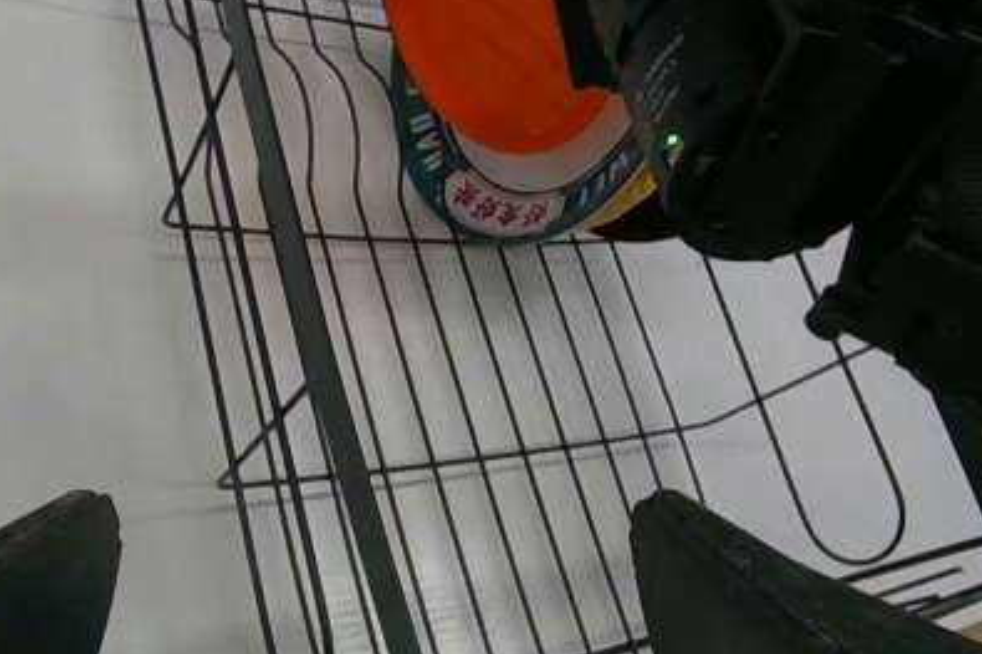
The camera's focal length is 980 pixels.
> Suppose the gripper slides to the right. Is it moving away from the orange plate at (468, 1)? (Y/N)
N
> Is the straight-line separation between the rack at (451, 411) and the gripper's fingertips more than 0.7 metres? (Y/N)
N
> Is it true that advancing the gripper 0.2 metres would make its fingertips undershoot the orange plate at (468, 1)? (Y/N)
Y
